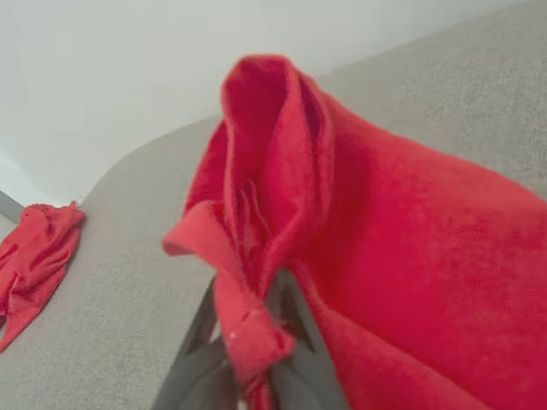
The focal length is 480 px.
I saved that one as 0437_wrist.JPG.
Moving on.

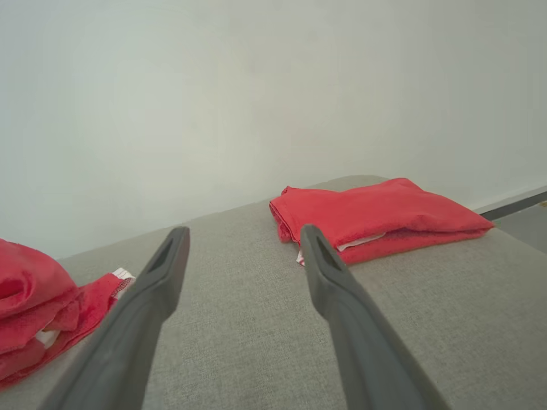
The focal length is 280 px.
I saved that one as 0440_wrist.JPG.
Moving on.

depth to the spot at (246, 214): 0.441 metres
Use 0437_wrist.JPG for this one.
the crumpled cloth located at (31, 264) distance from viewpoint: 0.469 metres
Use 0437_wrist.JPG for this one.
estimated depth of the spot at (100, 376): 0.318 metres
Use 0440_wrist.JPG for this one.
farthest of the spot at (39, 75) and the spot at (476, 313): the spot at (39, 75)
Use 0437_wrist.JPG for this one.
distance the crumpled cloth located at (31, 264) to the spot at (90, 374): 0.189 metres
